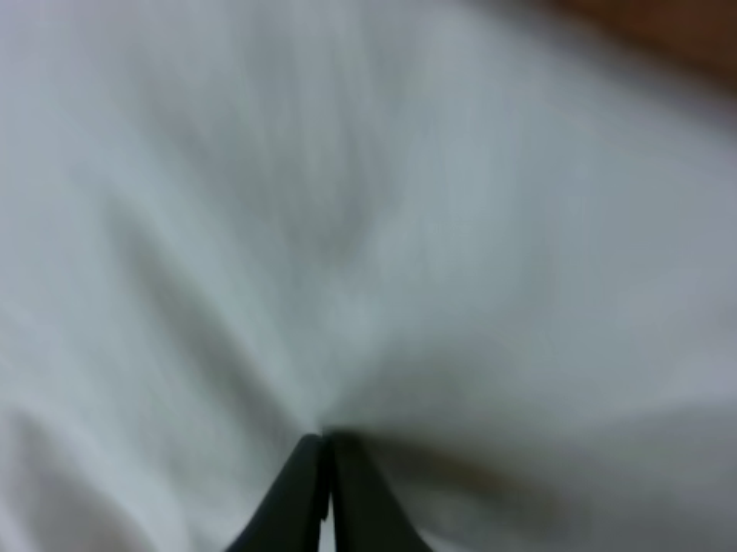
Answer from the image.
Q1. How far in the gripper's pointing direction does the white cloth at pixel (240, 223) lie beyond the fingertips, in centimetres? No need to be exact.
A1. 3 centimetres

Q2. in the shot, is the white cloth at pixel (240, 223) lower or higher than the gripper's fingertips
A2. higher

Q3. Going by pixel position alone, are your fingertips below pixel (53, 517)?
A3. no

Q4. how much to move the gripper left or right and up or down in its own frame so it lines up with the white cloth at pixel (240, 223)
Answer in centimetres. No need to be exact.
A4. left: 2 centimetres, up: 4 centimetres

